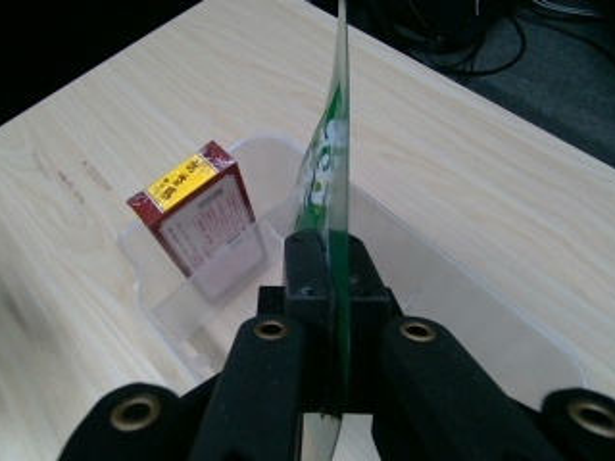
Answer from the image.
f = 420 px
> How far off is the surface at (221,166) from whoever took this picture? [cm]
22.6 centimetres.
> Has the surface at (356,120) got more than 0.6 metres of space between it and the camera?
No.
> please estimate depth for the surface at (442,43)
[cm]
132.6 centimetres.
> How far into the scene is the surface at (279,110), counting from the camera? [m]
0.411 metres.
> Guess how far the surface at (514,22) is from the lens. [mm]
1419 millimetres.
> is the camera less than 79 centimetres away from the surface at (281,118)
Yes.
